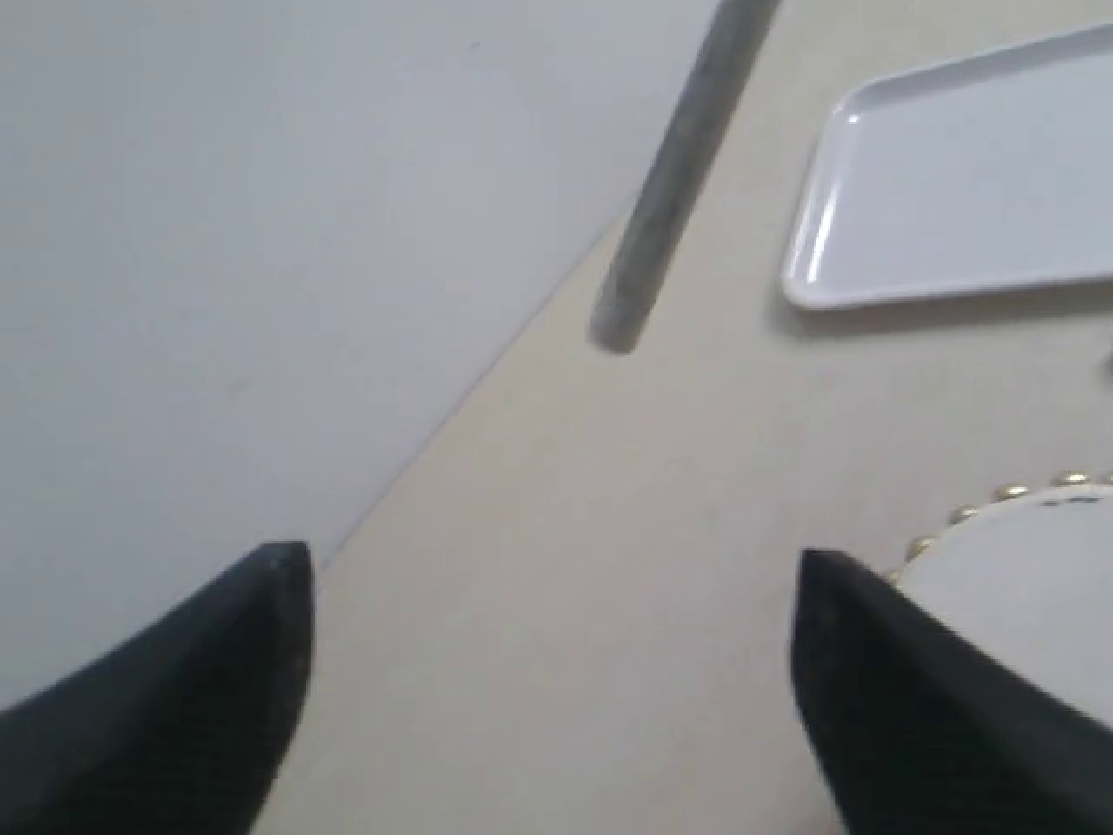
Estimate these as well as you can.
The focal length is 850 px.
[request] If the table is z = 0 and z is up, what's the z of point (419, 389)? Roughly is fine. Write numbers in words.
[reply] Three centimetres.
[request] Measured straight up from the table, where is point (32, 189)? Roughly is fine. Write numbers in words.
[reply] Twenty-seven centimetres.
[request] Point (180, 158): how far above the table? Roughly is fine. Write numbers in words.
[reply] Twenty-four centimetres.
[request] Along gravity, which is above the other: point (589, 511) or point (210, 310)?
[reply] Point (210, 310).
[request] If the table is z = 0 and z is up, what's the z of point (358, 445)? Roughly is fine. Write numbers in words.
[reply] Four centimetres.
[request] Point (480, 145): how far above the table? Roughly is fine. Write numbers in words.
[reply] Twelve centimetres.
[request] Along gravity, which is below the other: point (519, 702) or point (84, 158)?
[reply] Point (519, 702).
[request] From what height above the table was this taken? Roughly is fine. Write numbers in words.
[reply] Thirty-four centimetres.
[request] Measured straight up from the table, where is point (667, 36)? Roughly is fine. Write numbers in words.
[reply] Seven centimetres.
